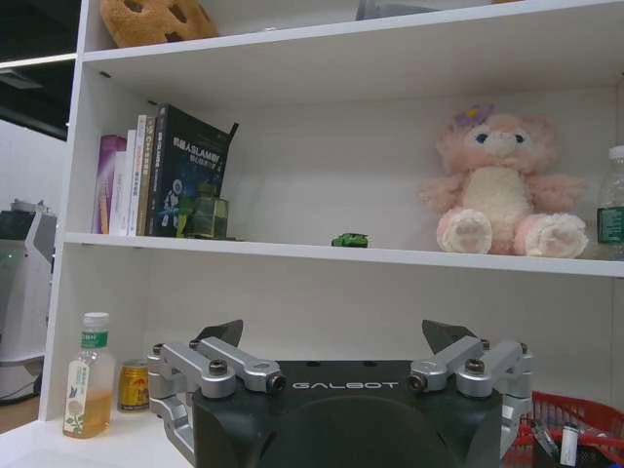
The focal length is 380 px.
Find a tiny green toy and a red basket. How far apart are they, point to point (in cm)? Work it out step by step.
Tiny green toy: pixel (349, 239), depth ≈ 58.3 cm
Red basket: pixel (597, 418), depth ≈ 63.3 cm
Gap in the image plane ≈ 51.3 cm
Depth gap = 63.3 - 58.3 = 5.0 cm
Distance = sqrt(gap in the image plane^2 + depth gap^2) = sqrt(51.3^2 + 5.0^2) = 51.5 cm
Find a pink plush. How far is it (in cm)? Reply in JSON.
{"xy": [499, 207], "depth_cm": 58.4}
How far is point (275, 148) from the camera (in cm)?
86.4
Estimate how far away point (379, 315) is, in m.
0.771
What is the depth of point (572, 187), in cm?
58.3
